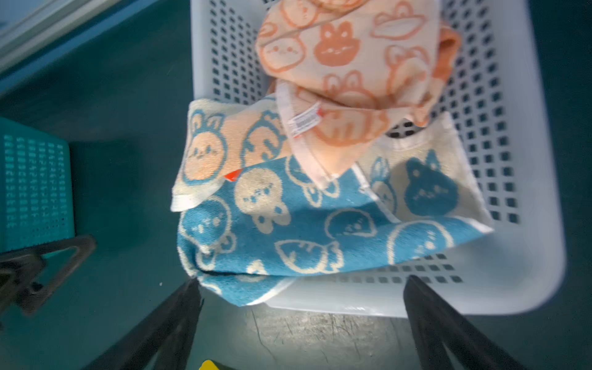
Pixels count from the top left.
What's the z-distance of the surface at (527, 34) from the camera?
=> Approx. 14.4 centimeters.
depth from camera for the surface at (320, 176)
=> Approx. 18.2 centimeters.
Depth estimate for the surface at (339, 84), please.
=> Approx. 19.2 centimeters.
What is the true 3D distance from the surface at (261, 47) to the surface at (339, 252)?
=> Approx. 20.6 centimeters.
